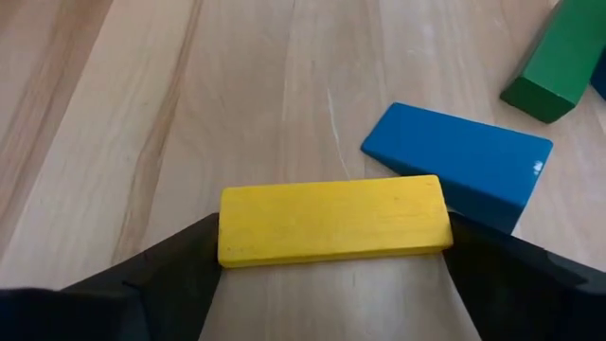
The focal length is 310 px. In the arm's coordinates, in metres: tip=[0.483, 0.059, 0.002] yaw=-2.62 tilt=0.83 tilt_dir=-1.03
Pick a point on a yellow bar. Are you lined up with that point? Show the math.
Yellow bar: pixel (331, 220)
Spot straight below the gripper: (334, 223)
Offset right in the image ≈ -0.001 m
Offset up in the image ≈ -0.003 m
Image right, in the arm's axes = (cos(yaw), sin(yaw)) = (cos(-2.62), sin(-2.62)) = (-0.867, -0.498)
Image up, in the arm's axes = (-sin(yaw), cos(yaw)) = (0.498, -0.867)
Move = offset right · image right + offset up · image up = -0.001 · (-0.867, -0.498) + (-0.003) · (0.498, -0.867) = (-0.001, 0.003) m
New position = tip + move = (0.483, 0.059) + (-0.001, 0.003) = (0.482, 0.062) m
Distance to move = √((-0.001)² + 0.003²) = 0.003 m
Lined up (within 0.02 m)? 0.003 < 0.02, so yes
